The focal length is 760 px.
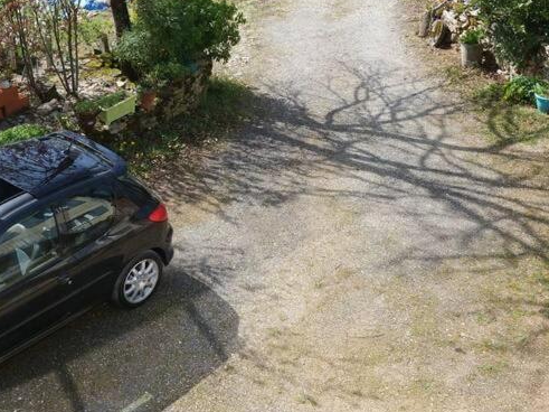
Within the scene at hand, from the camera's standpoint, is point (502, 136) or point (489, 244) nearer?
point (489, 244)

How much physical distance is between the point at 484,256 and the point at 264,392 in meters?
3.02

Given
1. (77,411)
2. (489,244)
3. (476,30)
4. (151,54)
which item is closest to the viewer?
(77,411)

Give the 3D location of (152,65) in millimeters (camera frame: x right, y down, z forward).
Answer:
(-1624, -1877, 9985)

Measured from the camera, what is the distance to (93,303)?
648 cm

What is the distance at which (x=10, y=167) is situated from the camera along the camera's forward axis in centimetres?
642

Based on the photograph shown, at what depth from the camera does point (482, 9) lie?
11508mm

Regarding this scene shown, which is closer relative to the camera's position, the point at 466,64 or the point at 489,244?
the point at 489,244

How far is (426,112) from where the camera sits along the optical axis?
1106 centimetres

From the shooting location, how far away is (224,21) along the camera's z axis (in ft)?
34.2

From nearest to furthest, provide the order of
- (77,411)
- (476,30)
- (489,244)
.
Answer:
(77,411)
(489,244)
(476,30)

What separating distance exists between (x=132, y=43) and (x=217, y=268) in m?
3.86

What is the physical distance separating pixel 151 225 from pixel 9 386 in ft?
5.89

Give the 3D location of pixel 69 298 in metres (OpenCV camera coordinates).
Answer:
(-1.69, 0.77, 6.19)

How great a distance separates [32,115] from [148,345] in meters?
4.66

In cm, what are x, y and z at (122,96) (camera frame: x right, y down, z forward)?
(-190, -136, 934)

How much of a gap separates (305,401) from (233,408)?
1.92 feet

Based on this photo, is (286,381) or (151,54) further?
(151,54)

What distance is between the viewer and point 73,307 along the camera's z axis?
20.6ft

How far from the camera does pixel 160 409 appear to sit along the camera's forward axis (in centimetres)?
597

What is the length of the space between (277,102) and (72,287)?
5.72 metres

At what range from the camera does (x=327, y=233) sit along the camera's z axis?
8.34 meters

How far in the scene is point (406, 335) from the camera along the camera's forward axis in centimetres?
700
